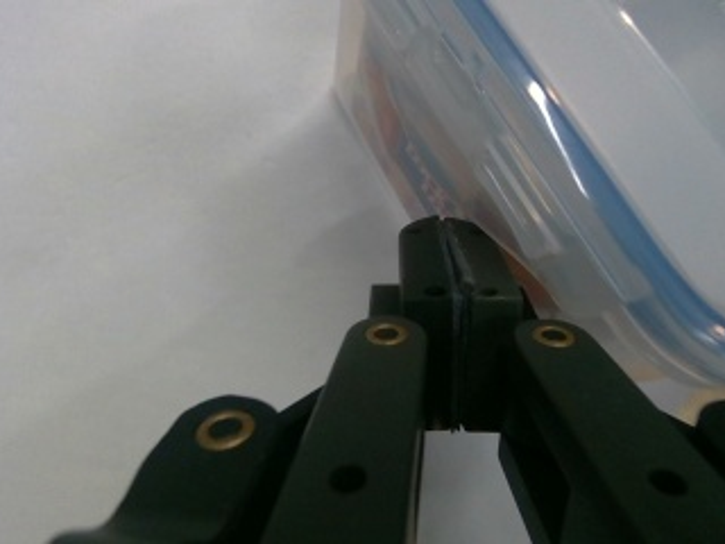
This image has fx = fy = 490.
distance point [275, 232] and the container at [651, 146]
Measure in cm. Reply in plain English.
The actual distance between point [275, 232] and the container at [651, 146] is close to 13.0 cm.
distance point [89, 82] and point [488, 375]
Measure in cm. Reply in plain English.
The actual distance between point [89, 82] and point [488, 375] is close to 12.8 cm.
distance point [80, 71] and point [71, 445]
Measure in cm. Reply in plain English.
The actual distance between point [80, 71] and point [71, 445] is close to 9.6 cm.
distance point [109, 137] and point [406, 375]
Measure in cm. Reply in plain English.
The actual distance between point [109, 137] and point [406, 375] is close to 10.7 cm.
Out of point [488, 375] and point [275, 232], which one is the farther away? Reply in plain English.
From the camera's viewpoint, the farther of point [488, 375] and point [275, 232] is point [275, 232].
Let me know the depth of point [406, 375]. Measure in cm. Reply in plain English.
The estimated depth of point [406, 375] from the camera is 6.7 cm.
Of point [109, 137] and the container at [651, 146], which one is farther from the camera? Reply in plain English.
Comparing point [109, 137] and the container at [651, 146], the more distant object is the container at [651, 146].
